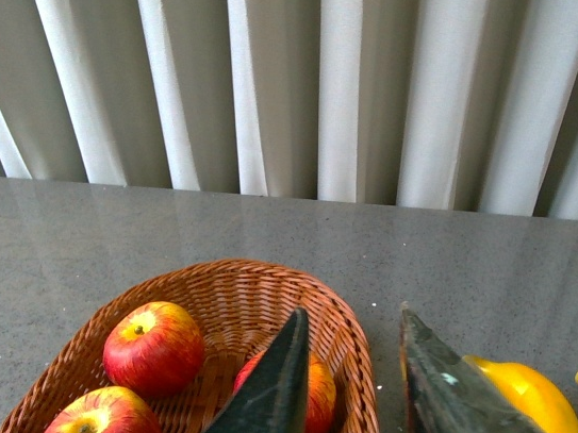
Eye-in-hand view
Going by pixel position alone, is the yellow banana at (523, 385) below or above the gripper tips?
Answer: Below
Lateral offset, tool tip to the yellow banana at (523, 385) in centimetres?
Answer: Right by 16.6 cm
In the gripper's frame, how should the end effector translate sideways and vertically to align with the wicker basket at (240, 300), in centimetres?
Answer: Left by 7.9 cm / down by 20.0 cm
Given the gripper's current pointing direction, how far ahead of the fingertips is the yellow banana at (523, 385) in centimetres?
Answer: ~15.9 cm
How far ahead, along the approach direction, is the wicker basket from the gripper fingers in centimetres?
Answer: ~25.3 cm
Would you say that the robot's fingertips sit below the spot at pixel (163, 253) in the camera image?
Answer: Yes
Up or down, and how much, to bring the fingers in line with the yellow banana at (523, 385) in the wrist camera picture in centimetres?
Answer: Down by 21.4 cm
